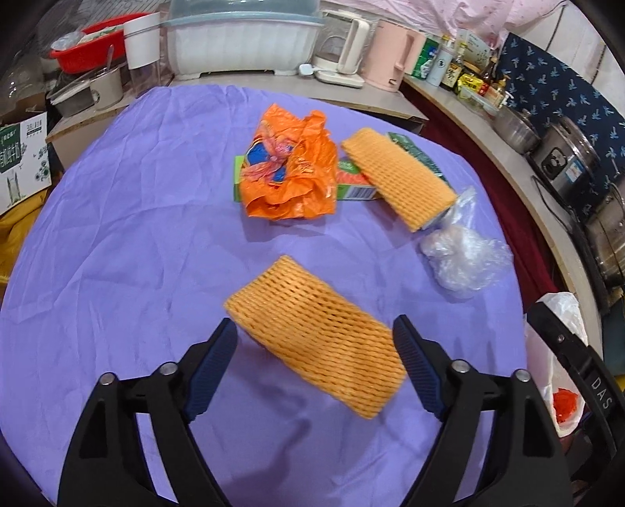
What distance is the point at <318, 364> from the camera at? Reply in plain English.
=> 0.15 meters.
Which one is less deep in the scene, the point at <356, 277> or the point at <383, 87>? Reply in plain English.
=> The point at <356, 277>, it seems.
Report the depth difference of the point at <345, 204> with respect to the point at <439, 403>. Reply in plain English.
=> Estimated 0.19 meters.
The point at <327, 194> is how far from the camera? Reply in plain English.
=> That's 0.18 meters.
